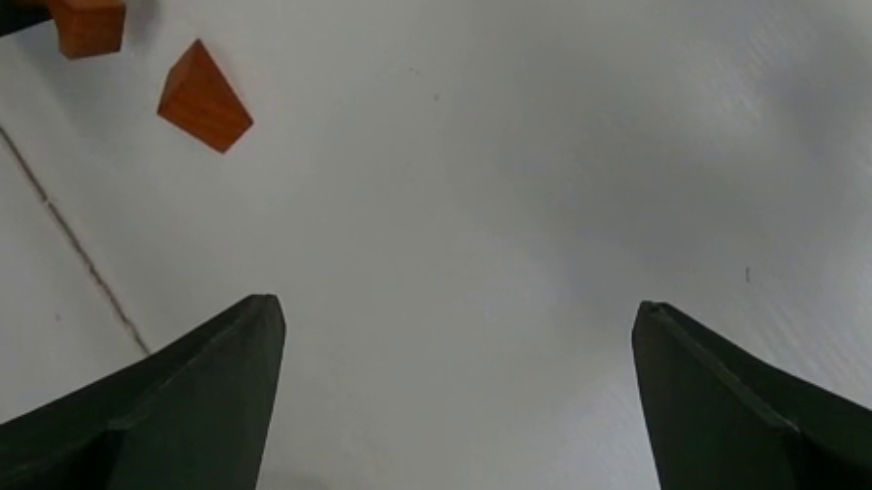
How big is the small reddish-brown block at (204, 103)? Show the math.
Real size ≈ 4.8 cm
Edge pixels: (172, 71), (239, 138)
Apparent size = √((239 − 172)² + (138 − 71)²) = 95 px
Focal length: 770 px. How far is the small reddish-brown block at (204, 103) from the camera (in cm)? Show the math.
Depth = focal length × real size ÷ apparent size = 770 × 4.8 ÷ 95 = 38.9 cm
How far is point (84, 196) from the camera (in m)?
0.47
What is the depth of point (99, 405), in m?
0.09
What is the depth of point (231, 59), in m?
0.41
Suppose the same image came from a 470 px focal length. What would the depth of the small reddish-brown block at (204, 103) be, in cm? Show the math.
Depth = focal length × real size ÷ apparent size = 470 × 4.8 ÷ 95 = 23.7 cm
